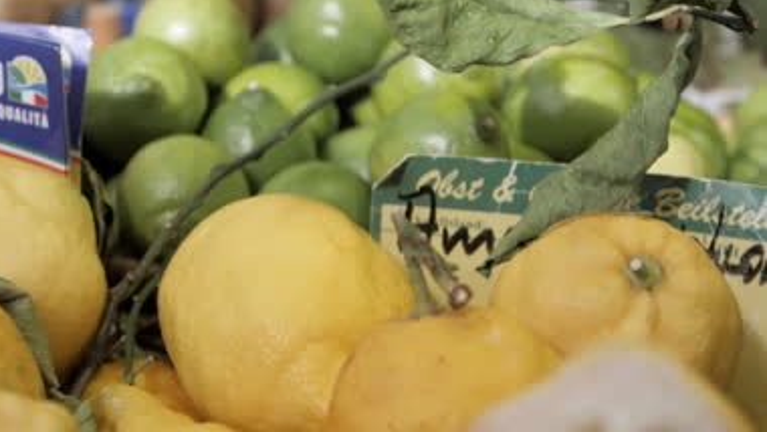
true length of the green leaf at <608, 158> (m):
0.103
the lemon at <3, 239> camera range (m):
0.508
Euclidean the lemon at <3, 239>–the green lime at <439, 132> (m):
0.210
